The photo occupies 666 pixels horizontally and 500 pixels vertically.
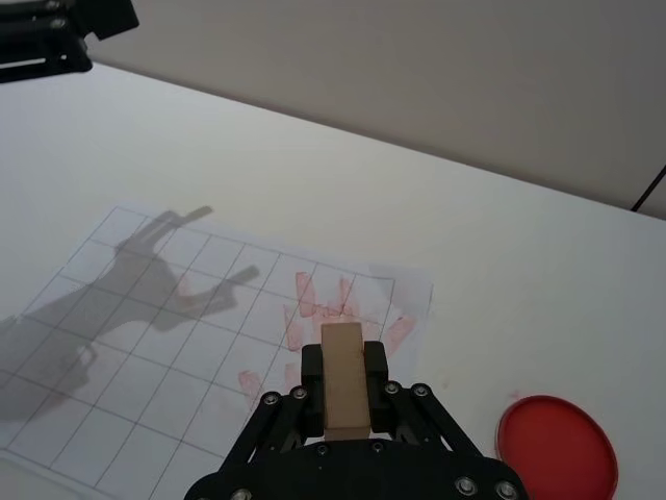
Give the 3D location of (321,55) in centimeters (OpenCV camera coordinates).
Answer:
(-1.5, -20.3, 42.5)

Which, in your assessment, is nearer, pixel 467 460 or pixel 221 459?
pixel 467 460

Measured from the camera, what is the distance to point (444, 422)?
13.0 cm

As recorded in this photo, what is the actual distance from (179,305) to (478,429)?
22.4cm

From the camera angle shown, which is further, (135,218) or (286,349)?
(135,218)

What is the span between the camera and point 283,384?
0.882 ft

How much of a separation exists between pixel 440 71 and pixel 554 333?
254 mm

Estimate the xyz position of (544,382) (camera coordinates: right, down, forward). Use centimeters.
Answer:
(14.0, 8.8, 27.0)

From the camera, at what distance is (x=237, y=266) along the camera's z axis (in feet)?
1.067

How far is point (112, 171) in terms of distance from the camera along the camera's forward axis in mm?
389

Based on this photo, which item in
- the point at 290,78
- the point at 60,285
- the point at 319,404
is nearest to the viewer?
the point at 319,404

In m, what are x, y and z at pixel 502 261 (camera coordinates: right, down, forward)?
(0.135, 0.010, 0.329)

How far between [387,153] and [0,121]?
1.356ft

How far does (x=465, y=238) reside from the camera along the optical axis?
0.343m

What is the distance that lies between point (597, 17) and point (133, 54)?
1.631 ft

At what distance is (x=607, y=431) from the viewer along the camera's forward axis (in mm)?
252

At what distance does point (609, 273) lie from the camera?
1.059 feet

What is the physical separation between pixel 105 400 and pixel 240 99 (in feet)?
1.194

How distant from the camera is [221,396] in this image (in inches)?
10.53

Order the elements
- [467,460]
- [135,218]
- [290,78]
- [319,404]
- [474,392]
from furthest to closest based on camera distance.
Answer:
[290,78]
[135,218]
[474,392]
[319,404]
[467,460]

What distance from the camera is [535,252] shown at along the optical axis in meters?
0.335

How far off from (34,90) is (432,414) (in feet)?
1.838
